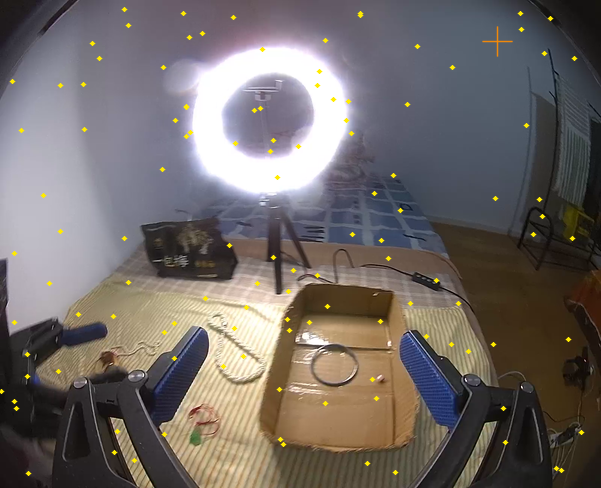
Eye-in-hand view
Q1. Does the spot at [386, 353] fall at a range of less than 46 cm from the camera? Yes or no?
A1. Yes

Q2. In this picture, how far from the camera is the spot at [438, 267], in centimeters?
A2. 54.1

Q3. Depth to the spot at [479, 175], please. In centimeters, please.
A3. 130.2

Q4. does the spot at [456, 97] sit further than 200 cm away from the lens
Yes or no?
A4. No

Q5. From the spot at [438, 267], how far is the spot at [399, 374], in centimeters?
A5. 37.5

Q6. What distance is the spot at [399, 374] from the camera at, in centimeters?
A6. 27.7

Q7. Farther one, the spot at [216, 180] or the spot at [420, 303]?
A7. spot at [216, 180]

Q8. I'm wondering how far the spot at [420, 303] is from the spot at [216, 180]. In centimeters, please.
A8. 110.1

